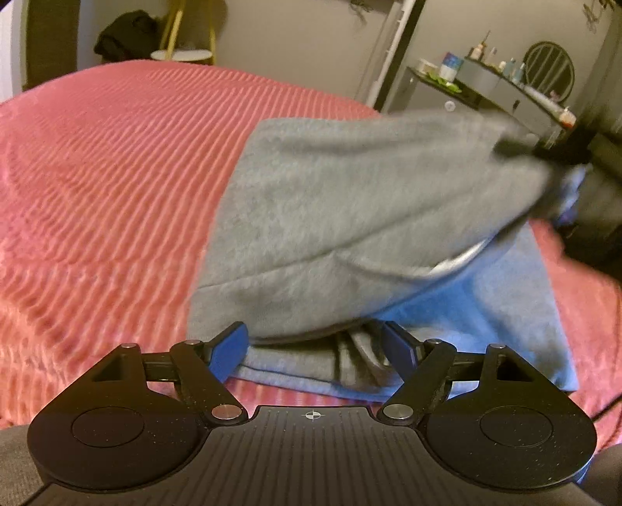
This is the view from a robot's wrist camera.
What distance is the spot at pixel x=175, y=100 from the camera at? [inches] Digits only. 14.6
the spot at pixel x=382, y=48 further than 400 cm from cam no
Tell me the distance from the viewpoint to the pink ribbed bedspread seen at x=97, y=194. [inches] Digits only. 8.4
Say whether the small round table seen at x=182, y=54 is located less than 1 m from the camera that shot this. no
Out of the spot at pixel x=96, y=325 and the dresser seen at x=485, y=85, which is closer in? spot at pixel x=96, y=325
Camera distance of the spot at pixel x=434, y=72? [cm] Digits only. 148.0
